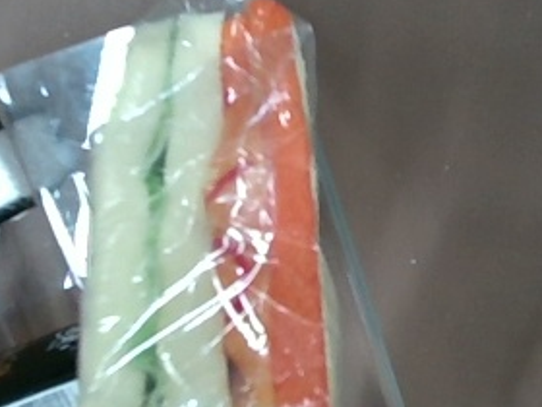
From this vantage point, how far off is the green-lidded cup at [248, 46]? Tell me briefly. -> No green-lidded cup in view, so I can't say.
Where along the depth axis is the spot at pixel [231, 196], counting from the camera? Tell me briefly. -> The spot at pixel [231, 196] sits about 15.6 centimetres away.
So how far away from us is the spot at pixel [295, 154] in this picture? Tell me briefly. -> Somewhere near 16.5 centimetres.
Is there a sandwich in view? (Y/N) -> Y
